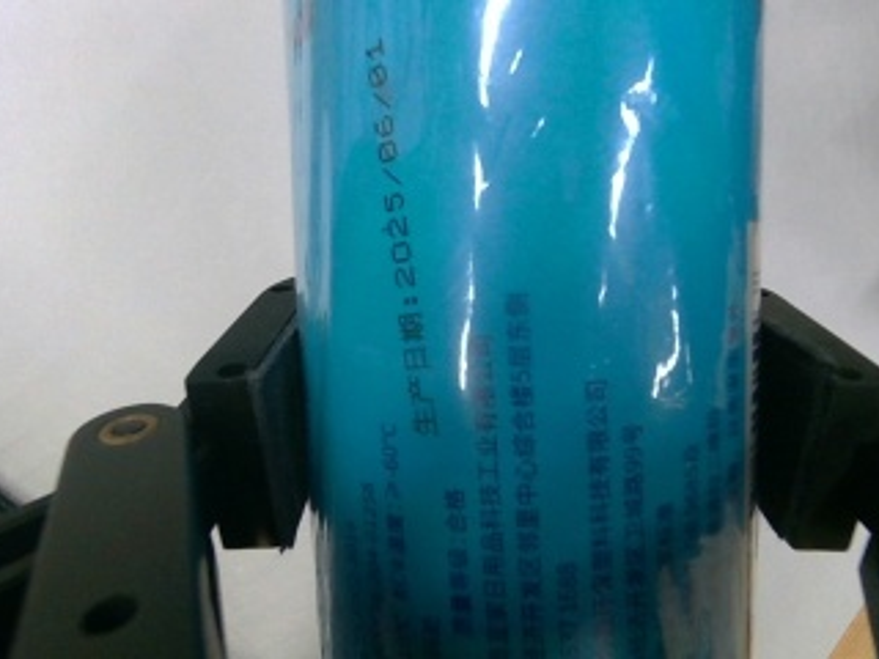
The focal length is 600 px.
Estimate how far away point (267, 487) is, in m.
0.079
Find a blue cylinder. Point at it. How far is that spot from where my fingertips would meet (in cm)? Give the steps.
Where the fingertips would meet: at (528, 340), depth ≈ 11.2 cm
Blue cylinder: at (526, 130), depth ≈ 6.0 cm
Ahead = object depth - fingertip depth = 6.0 - 11.2 = -5.2 cm
Right of the fingertips ≈ -0.5 cm
Down from the fingertips ≈ -2.2 cm
Distance = √(ahead² + right² + down²) = √((-5.2)² + (-0.5)² + (-2.2)²) = 5.7 cm
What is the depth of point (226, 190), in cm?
21.8
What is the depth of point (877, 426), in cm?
7.6
